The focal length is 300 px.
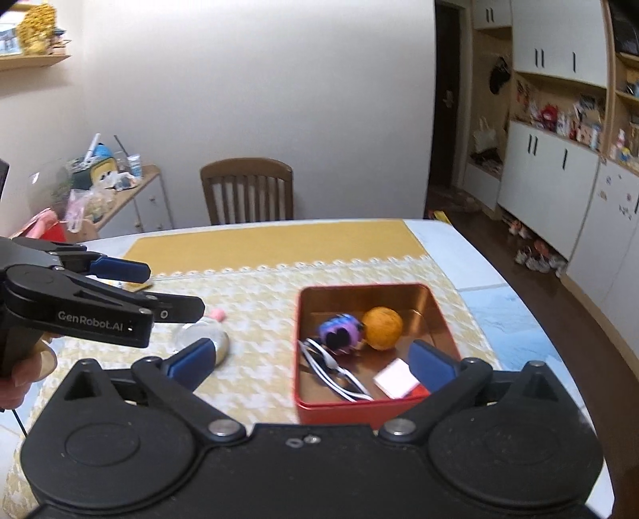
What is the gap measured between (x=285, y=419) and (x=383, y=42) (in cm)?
138.9

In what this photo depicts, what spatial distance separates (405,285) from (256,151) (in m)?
1.064

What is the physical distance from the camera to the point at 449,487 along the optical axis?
38 mm

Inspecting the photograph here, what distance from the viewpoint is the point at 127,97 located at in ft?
3.202

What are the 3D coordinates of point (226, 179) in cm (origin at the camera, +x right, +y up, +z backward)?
(-39.4, 41.9, -125.8)

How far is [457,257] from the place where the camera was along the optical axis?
1.874 feet

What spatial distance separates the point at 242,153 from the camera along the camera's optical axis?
1.224 meters

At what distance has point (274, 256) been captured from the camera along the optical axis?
22.93 inches

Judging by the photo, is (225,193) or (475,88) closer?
(225,193)

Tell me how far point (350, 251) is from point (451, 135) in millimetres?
2915

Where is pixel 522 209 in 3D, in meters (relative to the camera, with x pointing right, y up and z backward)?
(1.739, 0.527, -1.999)

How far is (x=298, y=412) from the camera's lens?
0.885 ft

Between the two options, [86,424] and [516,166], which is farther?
[516,166]

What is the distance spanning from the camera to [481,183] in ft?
8.301

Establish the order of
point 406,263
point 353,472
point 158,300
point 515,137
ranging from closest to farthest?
1. point 353,472
2. point 158,300
3. point 406,263
4. point 515,137

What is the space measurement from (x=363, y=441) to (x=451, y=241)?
2.142ft

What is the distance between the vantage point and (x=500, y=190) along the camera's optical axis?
2252mm

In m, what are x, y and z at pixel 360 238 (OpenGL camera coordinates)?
(0.100, 0.075, -0.633)

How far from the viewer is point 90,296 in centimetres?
12.0

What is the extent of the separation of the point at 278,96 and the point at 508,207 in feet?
7.137

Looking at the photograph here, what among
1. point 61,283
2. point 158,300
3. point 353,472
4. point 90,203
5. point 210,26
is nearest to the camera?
point 353,472

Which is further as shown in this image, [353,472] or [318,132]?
[318,132]

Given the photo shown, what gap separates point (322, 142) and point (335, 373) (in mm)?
1130
